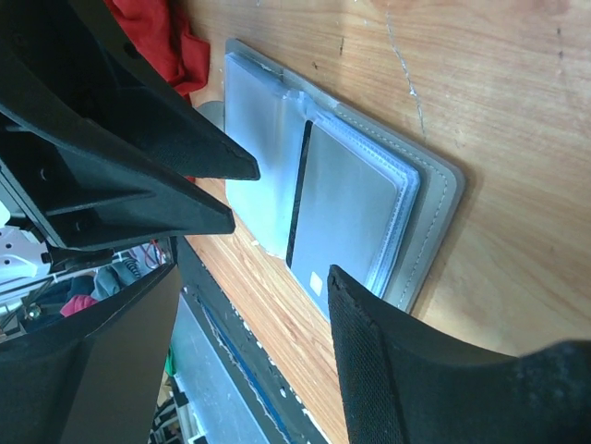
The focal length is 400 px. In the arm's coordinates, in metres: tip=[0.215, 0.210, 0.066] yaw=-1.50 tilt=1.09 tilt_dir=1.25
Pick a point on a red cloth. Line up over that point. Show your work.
Red cloth: pixel (152, 20)
Going straight down, the gripper lands at: (338, 241)
Error right in the image ≈ -0.189 m
Error up in the image ≈ 0.075 m
Image right, in the arm's axes = (cos(yaw), sin(yaw)) = (cos(-1.50), sin(-1.50)) = (0.071, -0.997)
Image up, in the arm's axes = (-sin(yaw), cos(yaw)) = (0.997, 0.071)
Move = error right · image right + error up · image up = -0.189 · (0.071, -0.997) + 0.075 · (0.997, 0.071) = (0.061, 0.194) m
Target = tip + move = (0.215, 0.210) + (0.061, 0.194) = (0.276, 0.404) m
Length of the move = √(0.061² + 0.194²) = 0.203 m
Lined up already (within 0.02 m)? 0.203 ≥ 0.02, so no
